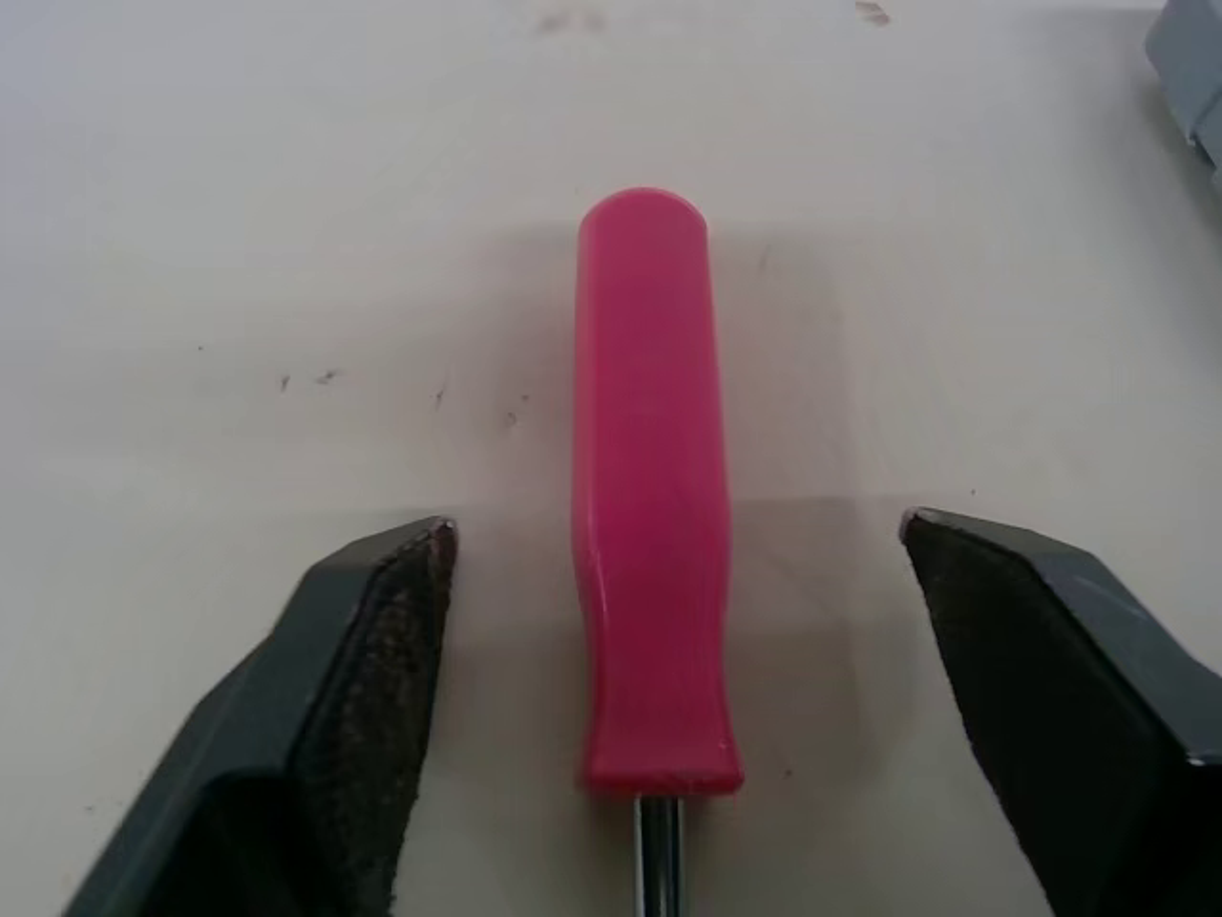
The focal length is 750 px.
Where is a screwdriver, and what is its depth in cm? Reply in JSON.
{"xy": [652, 497], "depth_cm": 9.1}
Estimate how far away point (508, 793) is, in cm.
8.9
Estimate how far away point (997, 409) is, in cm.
11.5
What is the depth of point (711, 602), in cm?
8.6
